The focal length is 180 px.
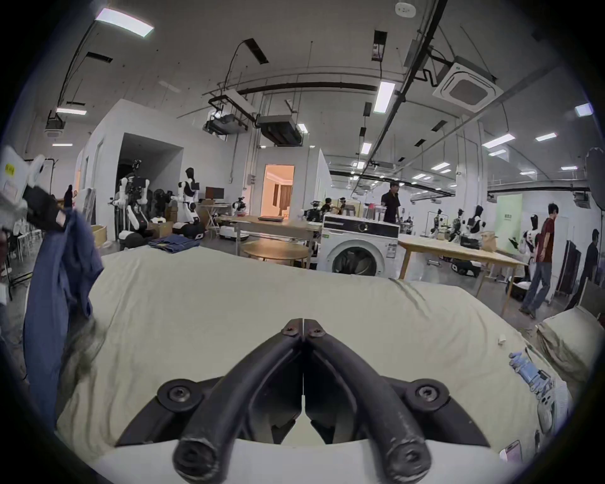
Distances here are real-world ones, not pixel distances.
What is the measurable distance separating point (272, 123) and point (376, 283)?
210.54 inches

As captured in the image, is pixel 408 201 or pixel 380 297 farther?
pixel 408 201

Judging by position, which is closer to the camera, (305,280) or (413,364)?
(413,364)

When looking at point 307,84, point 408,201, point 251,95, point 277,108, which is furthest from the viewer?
point 408,201

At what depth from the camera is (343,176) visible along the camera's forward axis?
7.931 metres

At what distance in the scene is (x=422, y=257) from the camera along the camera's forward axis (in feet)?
13.865

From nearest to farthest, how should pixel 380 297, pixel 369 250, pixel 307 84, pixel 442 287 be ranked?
pixel 380 297 < pixel 442 287 < pixel 369 250 < pixel 307 84

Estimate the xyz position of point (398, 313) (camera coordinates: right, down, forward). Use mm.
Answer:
(330, 245, 527)

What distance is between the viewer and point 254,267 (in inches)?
33.93

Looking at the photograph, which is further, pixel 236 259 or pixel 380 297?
pixel 236 259

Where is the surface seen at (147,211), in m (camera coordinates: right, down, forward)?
(-3.975, -0.791, 3.421)

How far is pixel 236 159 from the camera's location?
5601 millimetres

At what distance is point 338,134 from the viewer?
779.1 centimetres

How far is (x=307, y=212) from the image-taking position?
2746 mm

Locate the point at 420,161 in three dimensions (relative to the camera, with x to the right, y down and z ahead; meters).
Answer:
(5.636, -3.873, 6.810)

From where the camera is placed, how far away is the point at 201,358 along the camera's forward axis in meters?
0.278

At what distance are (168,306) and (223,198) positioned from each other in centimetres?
571.2

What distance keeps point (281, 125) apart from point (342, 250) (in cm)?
485.5

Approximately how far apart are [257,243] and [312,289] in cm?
142.5

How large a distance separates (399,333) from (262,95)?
707.8 centimetres

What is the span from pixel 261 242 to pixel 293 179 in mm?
4644

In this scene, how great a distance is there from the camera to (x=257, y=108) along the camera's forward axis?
4844 mm

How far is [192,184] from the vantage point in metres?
3.154
